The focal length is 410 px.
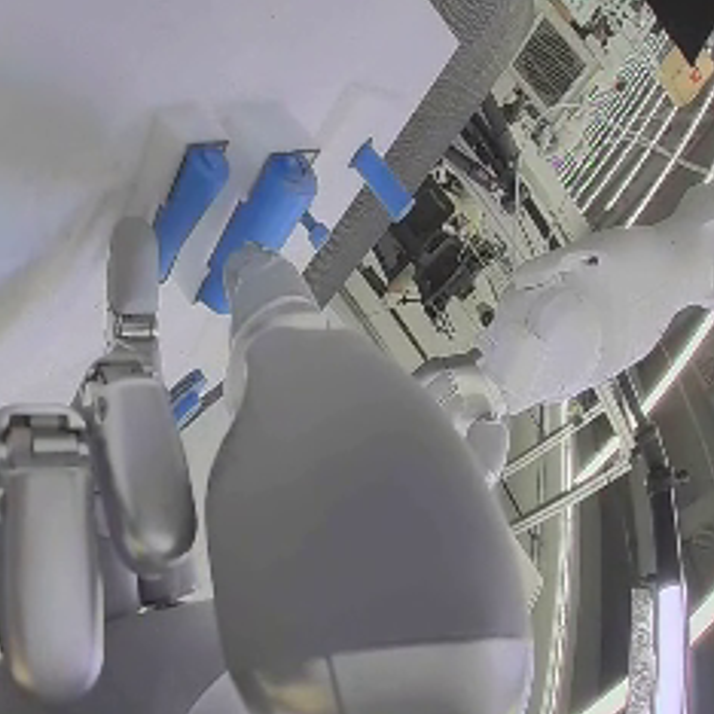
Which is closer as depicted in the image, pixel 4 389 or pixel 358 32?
pixel 4 389

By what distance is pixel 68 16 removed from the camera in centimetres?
6.1

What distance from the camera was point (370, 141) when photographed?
0.267 meters

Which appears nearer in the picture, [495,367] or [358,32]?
[358,32]

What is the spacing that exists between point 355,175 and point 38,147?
251 mm

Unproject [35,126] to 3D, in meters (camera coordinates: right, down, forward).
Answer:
(-0.072, -0.046, 0.070)

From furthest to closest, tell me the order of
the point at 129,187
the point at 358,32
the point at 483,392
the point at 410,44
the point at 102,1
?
the point at 483,392, the point at 410,44, the point at 358,32, the point at 129,187, the point at 102,1

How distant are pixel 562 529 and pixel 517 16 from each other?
210.9 centimetres

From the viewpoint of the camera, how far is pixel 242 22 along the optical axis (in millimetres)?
108

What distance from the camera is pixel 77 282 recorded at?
12.1cm

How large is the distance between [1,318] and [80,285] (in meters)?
0.032

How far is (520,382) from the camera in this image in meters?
0.365

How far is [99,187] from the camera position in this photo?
4.01 inches

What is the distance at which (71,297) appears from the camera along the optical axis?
0.403 feet

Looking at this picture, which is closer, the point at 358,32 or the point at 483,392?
the point at 358,32

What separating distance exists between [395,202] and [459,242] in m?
1.562

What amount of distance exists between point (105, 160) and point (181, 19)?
40 millimetres

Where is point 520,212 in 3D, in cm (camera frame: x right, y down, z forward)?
(31.8, -21.1, 76.5)

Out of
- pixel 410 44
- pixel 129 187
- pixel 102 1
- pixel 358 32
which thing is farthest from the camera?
pixel 410 44

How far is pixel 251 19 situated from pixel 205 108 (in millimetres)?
28

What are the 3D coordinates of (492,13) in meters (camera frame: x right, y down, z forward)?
(0.139, -0.236, 0.326)

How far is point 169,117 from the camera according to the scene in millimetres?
108

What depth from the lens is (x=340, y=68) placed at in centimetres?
17.5
